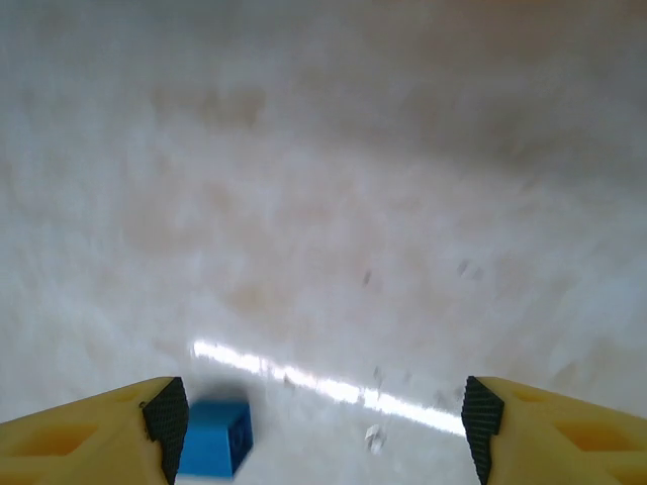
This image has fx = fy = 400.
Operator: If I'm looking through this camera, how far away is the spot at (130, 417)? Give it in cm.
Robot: ~6.9 cm
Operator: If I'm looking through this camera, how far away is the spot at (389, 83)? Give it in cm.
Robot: ~21.5 cm
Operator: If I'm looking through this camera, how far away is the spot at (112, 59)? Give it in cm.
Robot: ~24.8 cm
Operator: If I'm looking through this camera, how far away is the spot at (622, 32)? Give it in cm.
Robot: ~19.0 cm
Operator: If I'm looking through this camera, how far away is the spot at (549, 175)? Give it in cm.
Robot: ~20.2 cm
